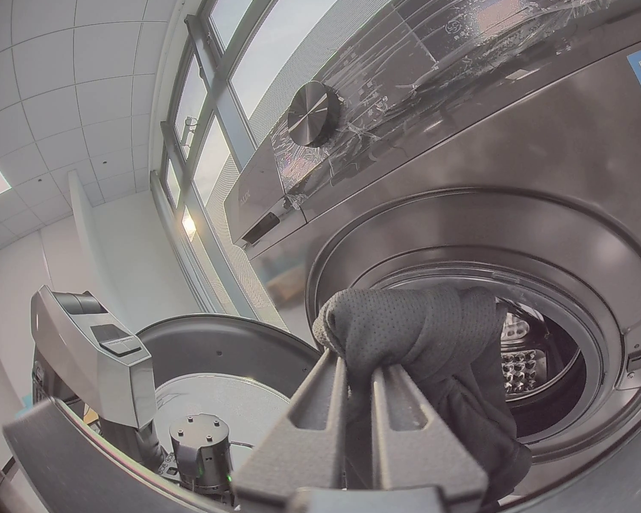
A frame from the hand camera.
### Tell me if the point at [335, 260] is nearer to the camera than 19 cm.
no

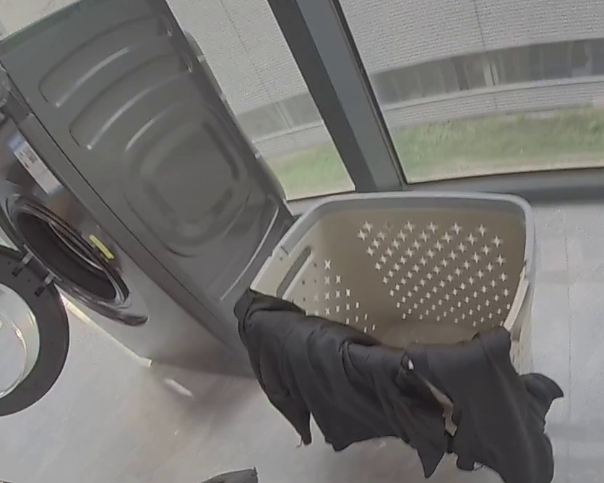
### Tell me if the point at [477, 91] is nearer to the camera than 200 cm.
yes

